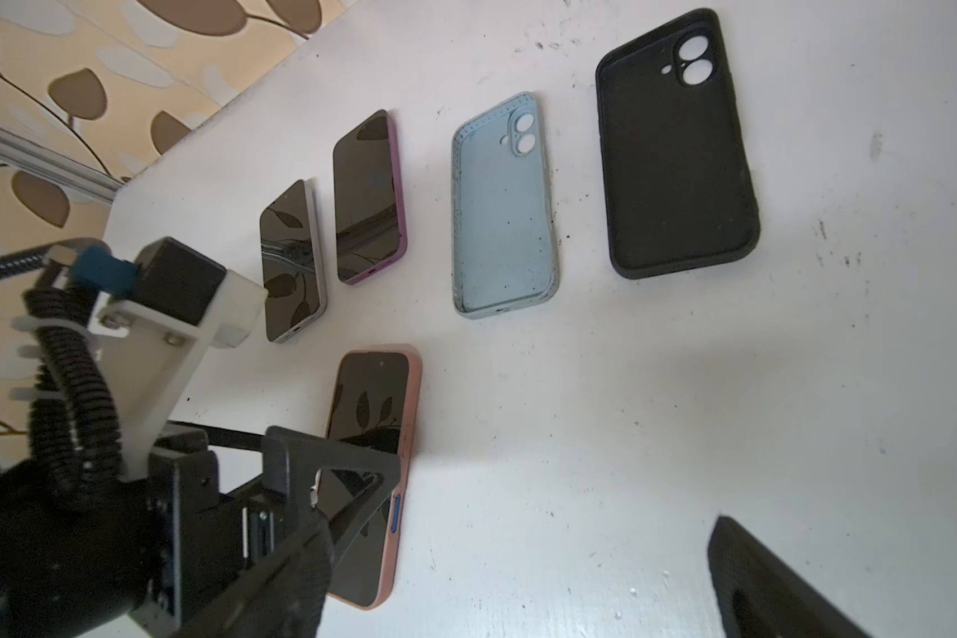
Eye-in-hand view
If you moved straight from the lens to each object at the same pace, which trip, to the grey-cased phone at x=293, y=260 or the blue side button at x=396, y=513, would be quicker? the blue side button
Rotate this image 180 degrees: would the purple-cased phone at x=371, y=197 then appear higher than the blue side button at x=396, y=513? no
After flipping this image so left swaps with right, is the grey-cased phone at x=293, y=260 on the left or right? right
If this photo were rotated 180 degrees, which would then sit nearer the bottom edge, the blue side button at x=396, y=513 or the grey-cased phone at x=293, y=260? the grey-cased phone
